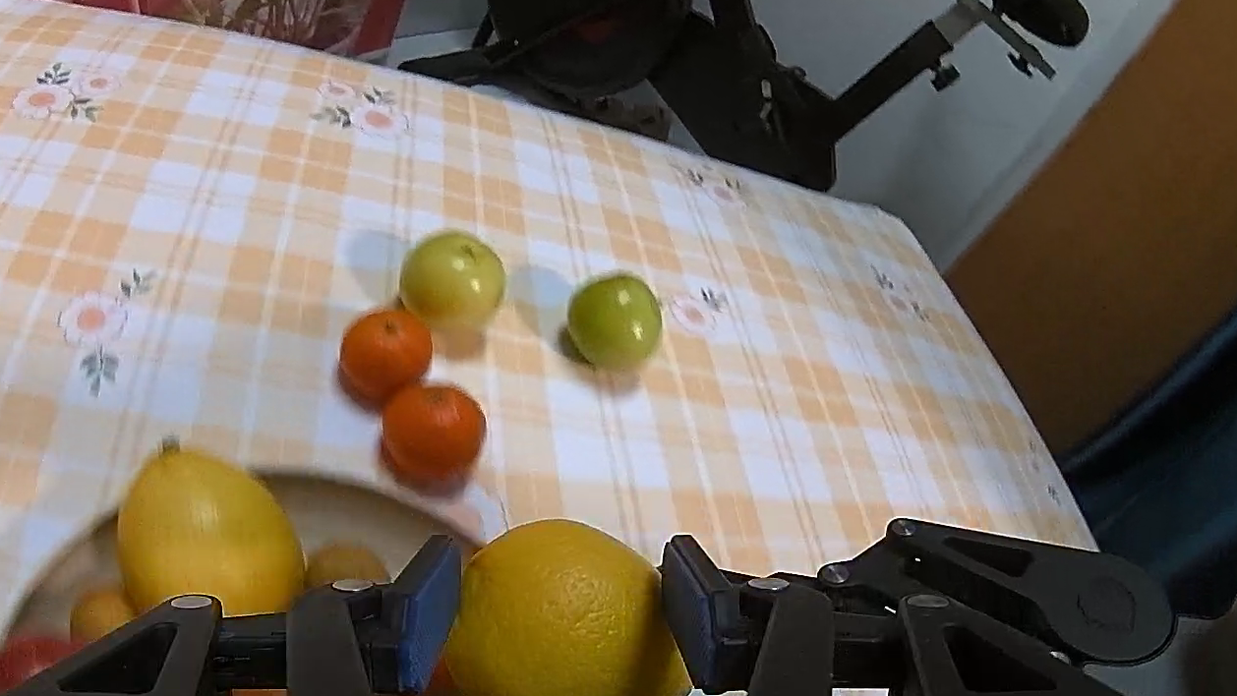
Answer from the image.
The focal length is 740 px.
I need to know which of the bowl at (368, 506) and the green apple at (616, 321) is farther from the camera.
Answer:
The green apple.
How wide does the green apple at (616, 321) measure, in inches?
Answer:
1.8 inches.
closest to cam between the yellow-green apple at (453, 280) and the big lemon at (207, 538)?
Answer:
The big lemon.
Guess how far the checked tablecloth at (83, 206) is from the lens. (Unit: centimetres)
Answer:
29.5 centimetres.
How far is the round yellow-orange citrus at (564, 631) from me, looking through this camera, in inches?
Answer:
5.6 inches.
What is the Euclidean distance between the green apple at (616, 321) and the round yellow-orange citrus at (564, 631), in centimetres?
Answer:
21.6 centimetres.
